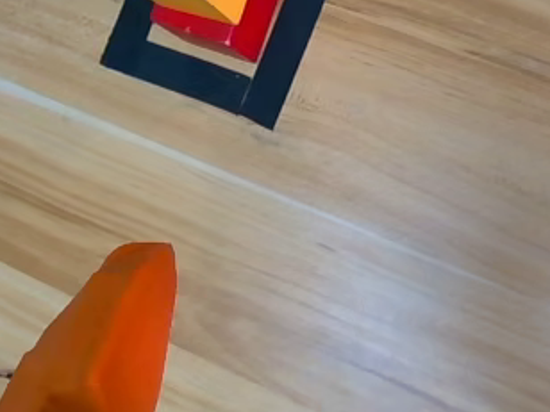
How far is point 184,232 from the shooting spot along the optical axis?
0.36 meters

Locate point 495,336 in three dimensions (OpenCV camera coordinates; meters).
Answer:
(0.103, 0.061, 0.315)

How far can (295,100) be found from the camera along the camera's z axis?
0.35 meters

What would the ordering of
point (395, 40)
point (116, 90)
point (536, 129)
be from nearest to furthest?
point (536, 129) < point (395, 40) < point (116, 90)

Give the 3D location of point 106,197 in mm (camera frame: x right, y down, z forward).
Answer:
(-87, -4, 376)

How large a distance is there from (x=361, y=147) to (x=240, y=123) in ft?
0.21

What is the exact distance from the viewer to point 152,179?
0.37m

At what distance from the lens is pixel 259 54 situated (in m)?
0.35

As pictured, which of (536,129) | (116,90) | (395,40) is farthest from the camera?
(116,90)

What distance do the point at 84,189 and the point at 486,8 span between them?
223 millimetres

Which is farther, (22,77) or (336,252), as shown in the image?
(22,77)

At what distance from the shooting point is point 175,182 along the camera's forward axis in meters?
0.36

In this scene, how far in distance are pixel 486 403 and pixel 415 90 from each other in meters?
0.15

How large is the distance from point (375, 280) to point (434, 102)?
89mm

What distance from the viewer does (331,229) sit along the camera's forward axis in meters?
0.34

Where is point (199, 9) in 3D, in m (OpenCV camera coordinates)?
(-0.031, -0.081, 0.297)

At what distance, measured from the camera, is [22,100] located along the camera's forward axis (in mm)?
393

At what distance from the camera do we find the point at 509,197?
1.034 feet

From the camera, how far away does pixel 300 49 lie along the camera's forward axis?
34.7cm

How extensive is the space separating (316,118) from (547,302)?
140 mm

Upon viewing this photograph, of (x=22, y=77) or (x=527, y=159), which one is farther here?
(x=22, y=77)

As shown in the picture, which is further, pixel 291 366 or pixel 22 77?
pixel 22 77

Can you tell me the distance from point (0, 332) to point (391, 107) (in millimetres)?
241
